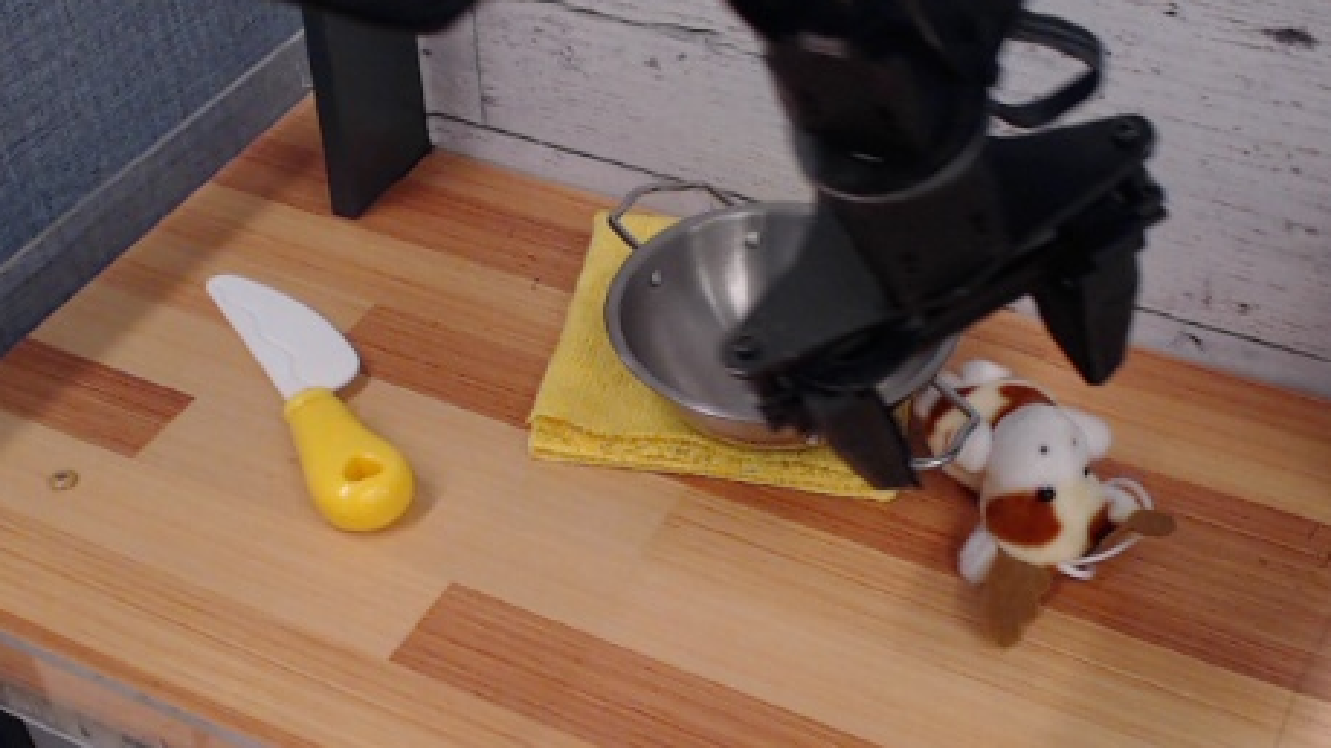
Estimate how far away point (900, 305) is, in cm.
37.5
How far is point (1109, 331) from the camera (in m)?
0.408
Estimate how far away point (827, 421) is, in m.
0.393
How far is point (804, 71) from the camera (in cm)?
32.4
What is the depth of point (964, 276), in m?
0.374
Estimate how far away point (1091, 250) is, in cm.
38.5
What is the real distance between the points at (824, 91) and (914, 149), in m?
0.020
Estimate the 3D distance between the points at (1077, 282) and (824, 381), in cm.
6.0
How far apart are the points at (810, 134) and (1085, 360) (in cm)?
11.6
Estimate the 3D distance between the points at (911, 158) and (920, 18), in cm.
4.0
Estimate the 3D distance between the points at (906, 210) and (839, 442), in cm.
6.7
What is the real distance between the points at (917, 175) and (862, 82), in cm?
2.3
